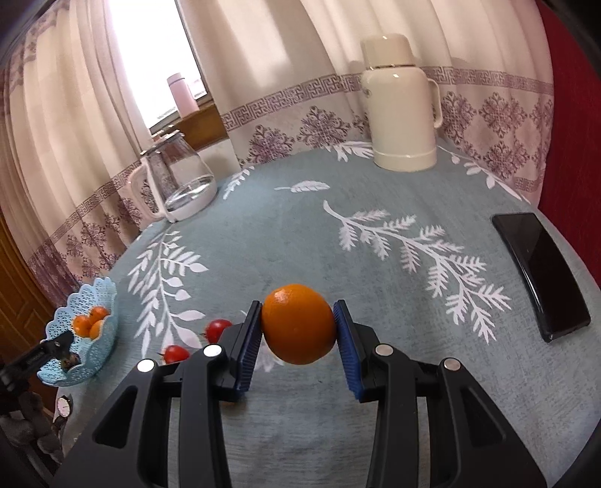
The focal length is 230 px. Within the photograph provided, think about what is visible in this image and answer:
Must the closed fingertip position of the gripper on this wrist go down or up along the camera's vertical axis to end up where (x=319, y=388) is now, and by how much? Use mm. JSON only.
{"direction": "down", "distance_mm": 66}

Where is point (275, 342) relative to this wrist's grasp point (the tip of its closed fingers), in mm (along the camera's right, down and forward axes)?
(-12, 9, -26)

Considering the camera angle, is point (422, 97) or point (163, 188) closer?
point (422, 97)

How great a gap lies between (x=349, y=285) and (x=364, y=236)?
0.070 metres

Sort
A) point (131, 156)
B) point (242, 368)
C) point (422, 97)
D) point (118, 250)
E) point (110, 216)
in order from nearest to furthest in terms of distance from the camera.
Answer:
point (242, 368)
point (422, 97)
point (131, 156)
point (110, 216)
point (118, 250)

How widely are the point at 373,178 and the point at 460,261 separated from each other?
0.711 feet

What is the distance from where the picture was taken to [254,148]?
57.8cm

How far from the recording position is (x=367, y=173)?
0.376 metres

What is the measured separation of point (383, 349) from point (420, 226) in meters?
0.208

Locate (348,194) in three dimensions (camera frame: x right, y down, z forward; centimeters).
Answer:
(7.5, -7.9, 33.3)

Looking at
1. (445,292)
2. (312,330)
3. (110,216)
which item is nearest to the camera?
(312,330)

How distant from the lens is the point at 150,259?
375 mm

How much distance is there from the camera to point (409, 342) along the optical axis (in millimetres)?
149

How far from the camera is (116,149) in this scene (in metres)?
0.533

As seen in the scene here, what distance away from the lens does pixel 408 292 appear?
0.184 m

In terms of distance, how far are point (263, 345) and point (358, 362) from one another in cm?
13.6

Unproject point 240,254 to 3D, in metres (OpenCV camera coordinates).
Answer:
(-0.077, 0.009, 0.303)

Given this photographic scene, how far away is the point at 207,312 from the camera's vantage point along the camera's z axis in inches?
9.42

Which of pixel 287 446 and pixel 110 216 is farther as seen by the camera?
pixel 110 216

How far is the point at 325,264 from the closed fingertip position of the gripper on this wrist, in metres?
0.119

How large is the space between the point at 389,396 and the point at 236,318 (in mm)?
193

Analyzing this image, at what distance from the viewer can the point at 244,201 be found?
42.7 cm

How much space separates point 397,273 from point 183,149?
1.607 ft

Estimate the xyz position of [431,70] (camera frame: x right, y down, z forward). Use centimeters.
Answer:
(34.5, -46.3, 39.3)

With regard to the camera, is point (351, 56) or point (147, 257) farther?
point (351, 56)

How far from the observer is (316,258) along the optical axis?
0.253 metres

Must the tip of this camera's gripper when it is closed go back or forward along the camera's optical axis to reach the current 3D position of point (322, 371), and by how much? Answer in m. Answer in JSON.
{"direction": "forward", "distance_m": 0.026}
